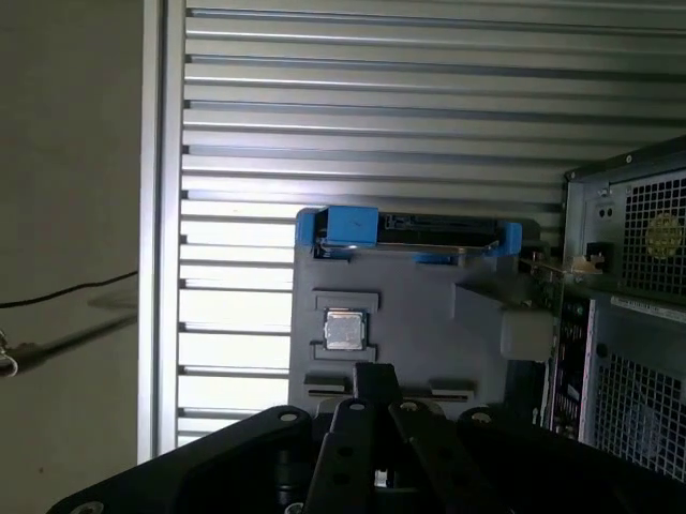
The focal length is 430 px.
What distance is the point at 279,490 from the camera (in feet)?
0.36

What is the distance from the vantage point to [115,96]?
1136 mm

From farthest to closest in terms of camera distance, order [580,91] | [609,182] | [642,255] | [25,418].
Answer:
[25,418] > [580,91] > [609,182] > [642,255]

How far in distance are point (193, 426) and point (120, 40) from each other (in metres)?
1.15

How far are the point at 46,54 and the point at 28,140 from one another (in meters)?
0.24

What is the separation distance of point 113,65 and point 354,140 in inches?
42.34

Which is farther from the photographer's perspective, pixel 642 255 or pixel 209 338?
pixel 209 338

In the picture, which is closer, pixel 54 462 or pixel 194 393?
pixel 194 393

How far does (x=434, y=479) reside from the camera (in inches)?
3.14

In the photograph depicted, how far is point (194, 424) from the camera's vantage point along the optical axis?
1.260 ft

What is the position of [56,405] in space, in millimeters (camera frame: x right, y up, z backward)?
(-797, -398, -1160)

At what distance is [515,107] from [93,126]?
1156mm

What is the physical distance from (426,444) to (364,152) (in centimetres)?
31.1

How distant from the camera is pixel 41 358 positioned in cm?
49.9

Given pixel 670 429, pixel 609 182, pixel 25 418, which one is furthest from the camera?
pixel 25 418

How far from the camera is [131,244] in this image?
3.770 feet

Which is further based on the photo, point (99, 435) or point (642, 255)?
point (99, 435)

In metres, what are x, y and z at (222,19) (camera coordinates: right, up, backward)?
(-0.106, 0.212, -0.366)

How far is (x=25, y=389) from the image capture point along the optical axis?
1.16 metres

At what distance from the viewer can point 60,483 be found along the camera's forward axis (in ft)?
3.87

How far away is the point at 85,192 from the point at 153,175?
95.2 cm

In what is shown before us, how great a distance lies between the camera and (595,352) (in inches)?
12.58

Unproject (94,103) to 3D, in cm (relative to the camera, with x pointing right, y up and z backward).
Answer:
(-67.6, 43.1, -113.8)
